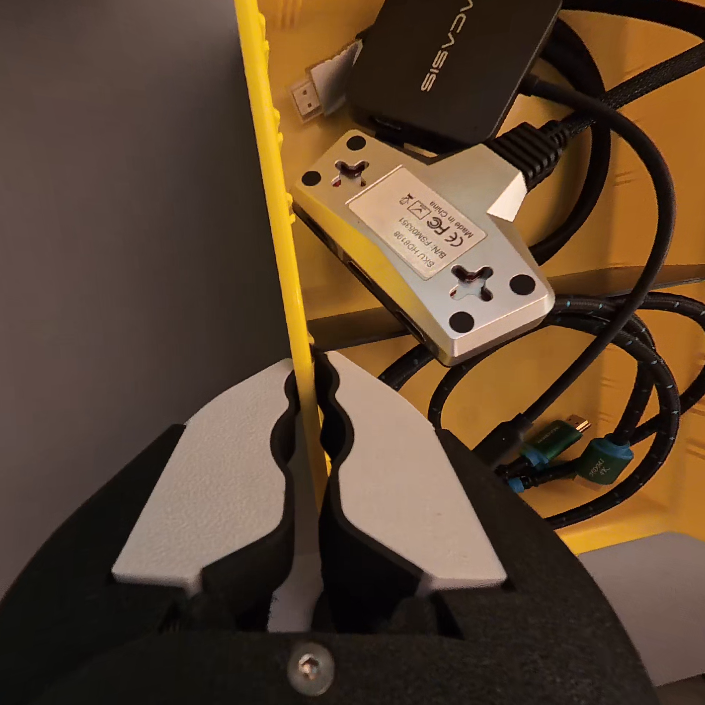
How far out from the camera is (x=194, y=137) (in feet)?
0.61

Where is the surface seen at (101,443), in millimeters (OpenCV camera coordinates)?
(-135, 50, 198)

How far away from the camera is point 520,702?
0.04 meters

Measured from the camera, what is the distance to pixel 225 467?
0.260 ft

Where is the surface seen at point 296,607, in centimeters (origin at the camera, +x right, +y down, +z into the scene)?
(-3.8, 17.1, 24.7)

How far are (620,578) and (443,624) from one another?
1.141 ft

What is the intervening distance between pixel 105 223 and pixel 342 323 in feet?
0.39

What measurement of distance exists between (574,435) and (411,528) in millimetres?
204

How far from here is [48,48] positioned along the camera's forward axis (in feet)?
0.54

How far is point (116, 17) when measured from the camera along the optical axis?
17.0 centimetres

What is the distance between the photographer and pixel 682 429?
0.726ft

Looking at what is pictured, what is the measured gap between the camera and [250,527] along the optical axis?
6.7 cm

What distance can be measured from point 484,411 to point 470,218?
13.3 centimetres

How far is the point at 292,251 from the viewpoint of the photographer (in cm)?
11.2

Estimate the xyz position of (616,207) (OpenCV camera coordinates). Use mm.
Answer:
(134, -72, 229)

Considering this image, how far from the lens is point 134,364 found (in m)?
0.20

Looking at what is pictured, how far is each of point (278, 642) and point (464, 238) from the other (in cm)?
11.8

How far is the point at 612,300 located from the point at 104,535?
16.8 cm
